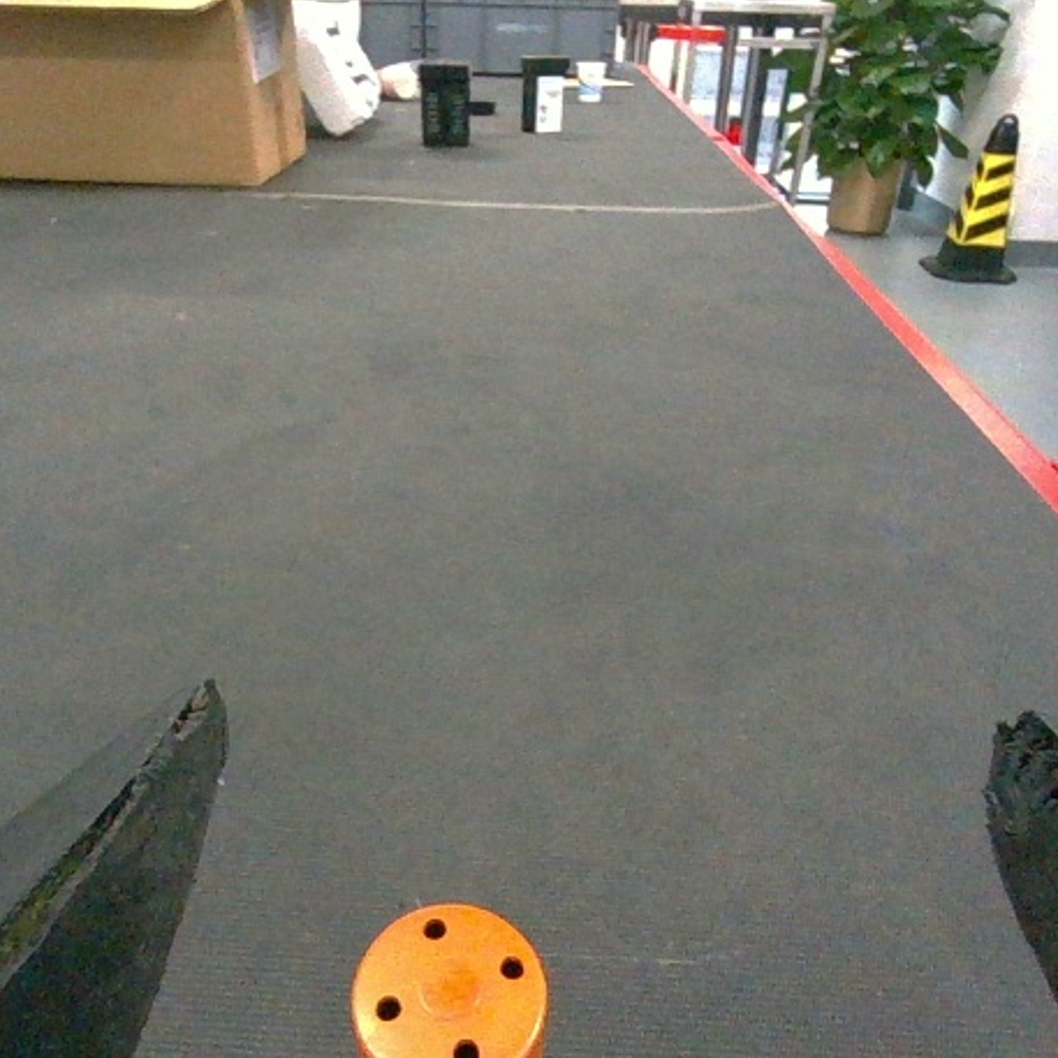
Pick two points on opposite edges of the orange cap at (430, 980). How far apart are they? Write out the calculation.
Real size: about 4.7 cm
Edge pixels: (353, 980), (547, 980)
Size in pixels = 547 - 353 = 194 px
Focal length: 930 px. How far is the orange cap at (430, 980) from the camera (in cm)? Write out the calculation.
Distance = focal length * real size / size in pixels = 930 * 4.7 / 194 = 22.5 cm
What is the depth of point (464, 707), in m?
0.411
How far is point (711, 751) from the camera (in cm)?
39.1
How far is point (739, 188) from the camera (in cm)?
139.8
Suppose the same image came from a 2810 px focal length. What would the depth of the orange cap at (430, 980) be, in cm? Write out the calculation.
Distance = focal length * real size / size in pixels = 2810 * 4.7 / 194 = 68.1 cm
